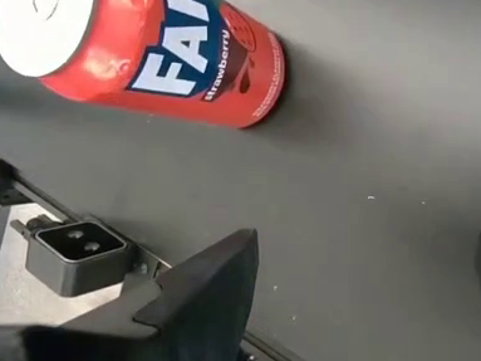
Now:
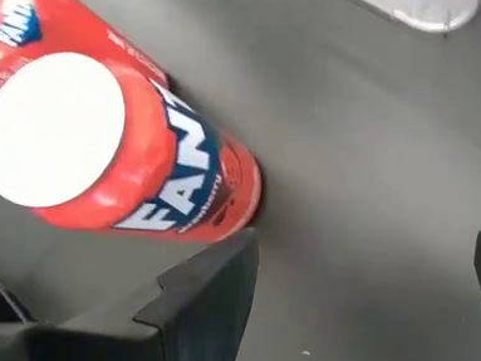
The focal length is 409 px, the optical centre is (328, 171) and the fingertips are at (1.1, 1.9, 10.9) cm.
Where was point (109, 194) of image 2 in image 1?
[105, 47]
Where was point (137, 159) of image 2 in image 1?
[120, 2]
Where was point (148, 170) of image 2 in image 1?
[138, 15]
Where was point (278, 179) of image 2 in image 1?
[303, 61]
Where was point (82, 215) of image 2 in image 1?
[87, 79]
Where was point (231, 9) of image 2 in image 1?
out of view
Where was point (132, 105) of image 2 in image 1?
out of view
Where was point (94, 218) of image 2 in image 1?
[101, 80]
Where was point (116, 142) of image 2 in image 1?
out of view
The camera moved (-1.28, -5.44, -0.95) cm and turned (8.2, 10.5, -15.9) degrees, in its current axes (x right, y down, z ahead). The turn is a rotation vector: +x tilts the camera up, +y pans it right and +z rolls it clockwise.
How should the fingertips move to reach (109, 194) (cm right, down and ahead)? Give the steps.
In image 1: (105, 47)
Lens distortion: small
With the camera's turn undone = (105, 47) rotated by (-8.2, -10.5, 15.9) degrees = (50, 27)
Parallax in y = 27 - 194 = -167 px
Pixels from centre = 27 - 171 = -144 px
Depth = (focal length · move down - pixels from centre · move ahead) / parallax = (409 · (-5.44) - (-144) · (-0.95)) / (-167) = (-2224.96 - 136.8) / (-167) = -2361.76 / (-167) = 14.1 cm
Right of the camera = (x - centre x) · depth / focal length = (109 - 328) · 14.1 / 409 = -7.5 cm
Down from the camera = (y - centre y) · depth / focal length = (194 - 171) · 14.1 / 409 = 0.8 cm
From the fingertips = (right, down, depth) - fingertips = (-7.5, 0.8, 14.1) - (1.1, 1.9, 10.9) = (-8.6, -1.1, 3.2) cm
Is that point where the fingertips would close? no
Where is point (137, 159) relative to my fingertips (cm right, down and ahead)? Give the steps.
In image 1: (120, 2)
Lens distortion: small
With the camera's turn undone = (120, 2) rotated by (-8.2, -10.5, 15.9) degrees = (84, -9)
Parallax in y = -9 - 159 = -168 px
Pixels from centre = -9 - 171 = -180 px
Depth = (focal length · move down - pixels from centre · move ahead) / parallax = (409 · (-5.44) - (-180) · (-0.95)) / (-168) = (-2224.96 - 171) / (-168) = -2395.96 / (-168) = 14.3 cm
Right of the camera = (x - centre x) · depth / focal length = (137 - 328) · 14.3 / 409 = -6.7 cm
Down from the camera = (y - centre y) · depth / focal length = (159 - 171) · 14.3 / 409 = -0.4 cm
From the fingertips = (right, down, depth) - fingertips = (-6.7, -0.4, 14.3) - (1.1, 1.9, 10.9) = (-7.8, -2.3, 3.4) cm
Is that point where the fingertips would close? no
